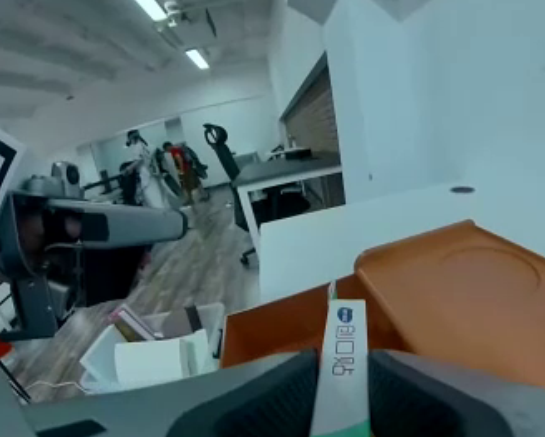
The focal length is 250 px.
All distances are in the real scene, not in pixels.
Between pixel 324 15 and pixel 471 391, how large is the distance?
122.4cm

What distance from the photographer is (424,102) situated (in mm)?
632

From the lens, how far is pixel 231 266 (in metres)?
2.010

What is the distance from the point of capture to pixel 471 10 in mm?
353

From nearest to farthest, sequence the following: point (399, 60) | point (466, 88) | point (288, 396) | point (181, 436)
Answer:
point (181, 436) → point (288, 396) → point (466, 88) → point (399, 60)

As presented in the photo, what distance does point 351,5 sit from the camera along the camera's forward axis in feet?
2.225

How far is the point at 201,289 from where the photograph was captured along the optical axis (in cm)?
179.1

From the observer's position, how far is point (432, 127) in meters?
0.621

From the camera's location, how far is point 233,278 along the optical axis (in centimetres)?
183.9

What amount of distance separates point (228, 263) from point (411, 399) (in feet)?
6.877

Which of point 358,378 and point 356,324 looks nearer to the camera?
point 358,378

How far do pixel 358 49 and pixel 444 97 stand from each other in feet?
1.161

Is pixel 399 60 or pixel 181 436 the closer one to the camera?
pixel 181 436

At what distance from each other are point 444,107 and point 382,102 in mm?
240

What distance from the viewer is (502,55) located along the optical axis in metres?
0.317

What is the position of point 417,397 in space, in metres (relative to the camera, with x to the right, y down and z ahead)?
(0.041, 0.056, 0.058)

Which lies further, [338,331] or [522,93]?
[522,93]

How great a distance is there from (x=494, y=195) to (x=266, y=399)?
0.636 metres

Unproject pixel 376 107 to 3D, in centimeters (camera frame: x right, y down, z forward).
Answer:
(33.7, -38.6, 76.3)

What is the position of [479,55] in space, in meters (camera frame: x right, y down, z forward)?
(0.433, -0.378, 0.378)

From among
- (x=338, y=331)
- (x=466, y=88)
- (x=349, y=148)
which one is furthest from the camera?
(x=349, y=148)

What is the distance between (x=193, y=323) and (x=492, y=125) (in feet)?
3.298

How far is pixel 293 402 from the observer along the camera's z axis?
79mm
